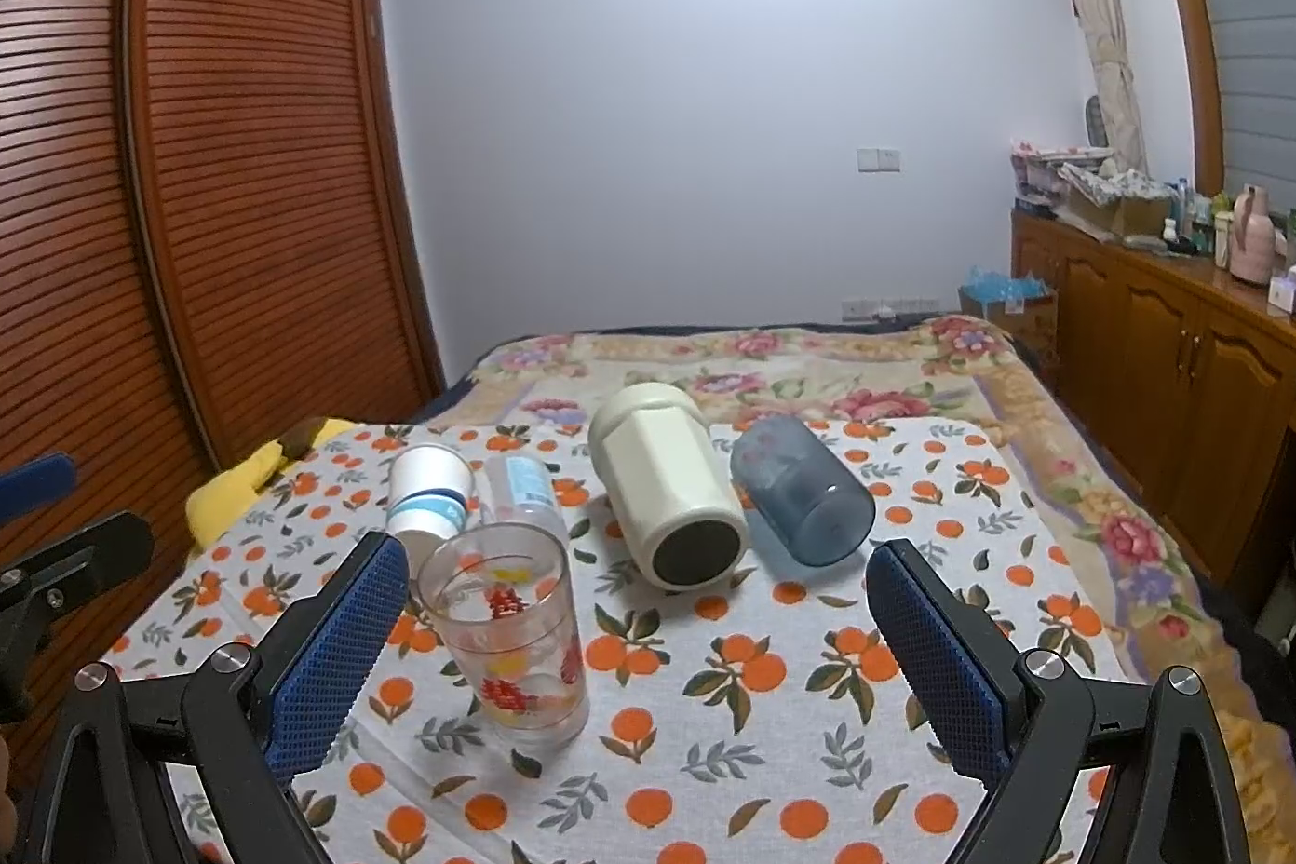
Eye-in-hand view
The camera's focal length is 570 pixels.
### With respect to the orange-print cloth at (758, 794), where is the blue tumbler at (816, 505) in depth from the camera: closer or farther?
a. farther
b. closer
a

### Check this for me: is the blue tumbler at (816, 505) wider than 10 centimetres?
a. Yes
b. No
b

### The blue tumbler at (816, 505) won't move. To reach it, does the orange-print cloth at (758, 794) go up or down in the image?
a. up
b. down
a

